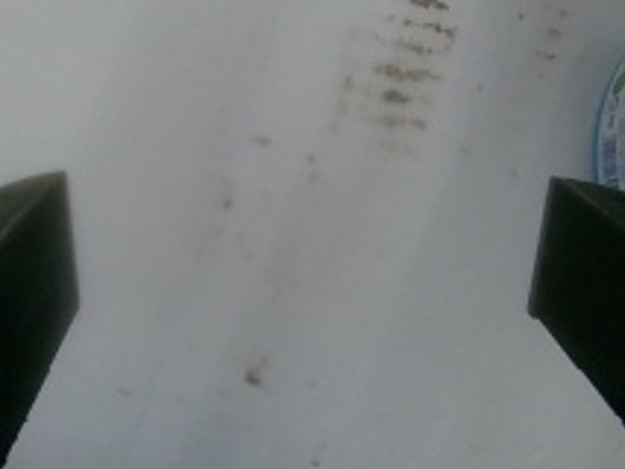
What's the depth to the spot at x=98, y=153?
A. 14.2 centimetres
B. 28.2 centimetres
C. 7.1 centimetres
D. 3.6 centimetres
B
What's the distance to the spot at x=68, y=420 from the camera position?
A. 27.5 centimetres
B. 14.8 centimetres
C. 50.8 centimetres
A
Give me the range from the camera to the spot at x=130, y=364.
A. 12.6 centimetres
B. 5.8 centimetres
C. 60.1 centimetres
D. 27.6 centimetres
D
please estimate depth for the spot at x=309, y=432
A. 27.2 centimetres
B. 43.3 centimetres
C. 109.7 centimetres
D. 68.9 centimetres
A
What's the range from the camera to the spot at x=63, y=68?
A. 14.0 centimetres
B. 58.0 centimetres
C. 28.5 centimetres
C
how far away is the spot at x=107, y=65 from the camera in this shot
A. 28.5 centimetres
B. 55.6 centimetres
A
